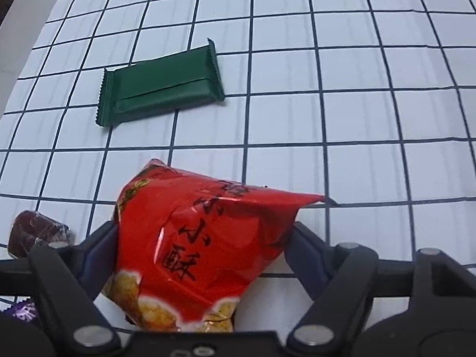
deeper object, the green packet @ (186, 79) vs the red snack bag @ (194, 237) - The green packet
